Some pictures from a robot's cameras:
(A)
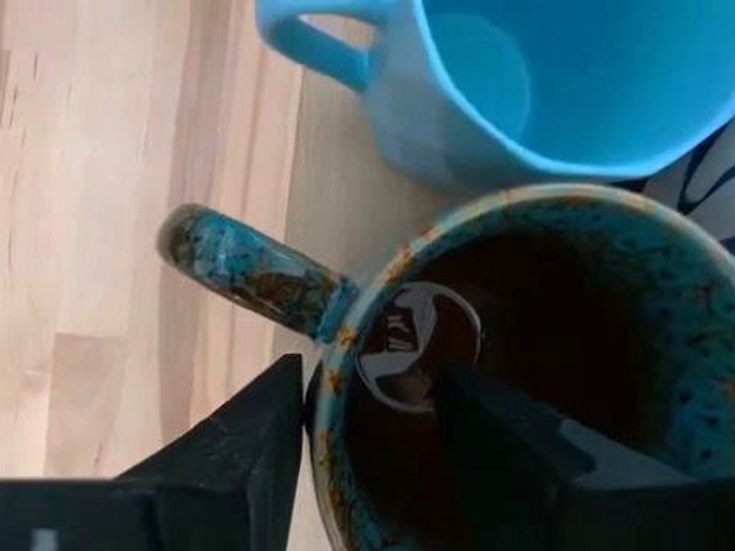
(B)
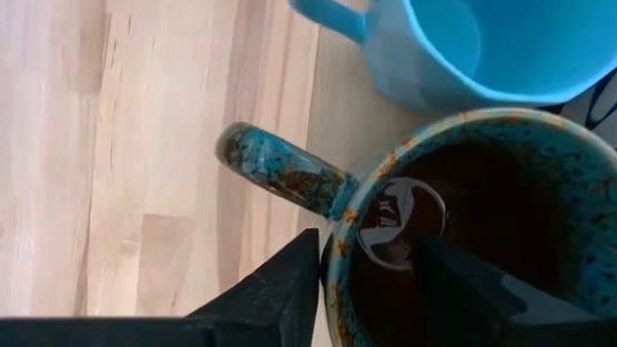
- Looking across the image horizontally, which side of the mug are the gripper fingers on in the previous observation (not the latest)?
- left
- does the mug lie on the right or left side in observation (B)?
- right
